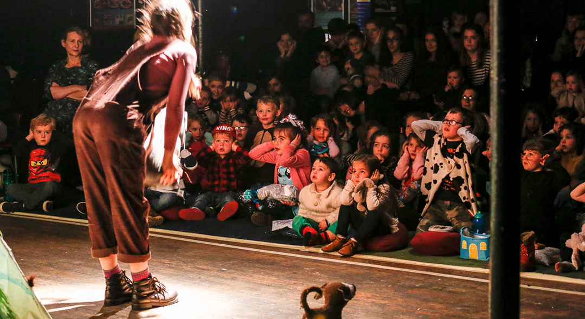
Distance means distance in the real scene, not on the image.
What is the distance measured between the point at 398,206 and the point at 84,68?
11.2 feet

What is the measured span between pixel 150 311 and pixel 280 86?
4.00 meters

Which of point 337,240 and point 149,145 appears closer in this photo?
point 149,145

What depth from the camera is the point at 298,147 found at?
610cm

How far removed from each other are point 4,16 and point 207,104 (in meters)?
3.26

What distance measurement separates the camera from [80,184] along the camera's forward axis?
7.84 metres

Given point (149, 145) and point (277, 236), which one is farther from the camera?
point (277, 236)

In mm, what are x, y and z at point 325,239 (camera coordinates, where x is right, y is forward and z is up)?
(257, 5363, -615)

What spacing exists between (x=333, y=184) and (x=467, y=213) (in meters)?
1.07

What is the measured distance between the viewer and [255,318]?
3623 mm

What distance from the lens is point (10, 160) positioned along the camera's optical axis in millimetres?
8227

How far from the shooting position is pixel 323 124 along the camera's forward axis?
20.7 ft

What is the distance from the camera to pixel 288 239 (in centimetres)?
567

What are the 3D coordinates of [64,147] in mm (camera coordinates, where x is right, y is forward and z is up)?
(-2417, 7352, 132)

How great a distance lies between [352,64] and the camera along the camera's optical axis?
7176 millimetres

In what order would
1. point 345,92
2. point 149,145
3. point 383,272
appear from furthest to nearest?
point 345,92
point 383,272
point 149,145

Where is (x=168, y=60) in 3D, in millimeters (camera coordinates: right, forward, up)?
(-663, 3721, 528)

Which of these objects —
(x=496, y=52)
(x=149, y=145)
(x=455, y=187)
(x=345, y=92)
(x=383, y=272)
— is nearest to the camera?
(x=496, y=52)

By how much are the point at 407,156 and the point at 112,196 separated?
305cm

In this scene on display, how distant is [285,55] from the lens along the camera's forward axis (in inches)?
305

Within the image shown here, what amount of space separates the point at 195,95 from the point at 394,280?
1.70 meters

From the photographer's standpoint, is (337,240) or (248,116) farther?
(248,116)

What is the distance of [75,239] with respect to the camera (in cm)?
565
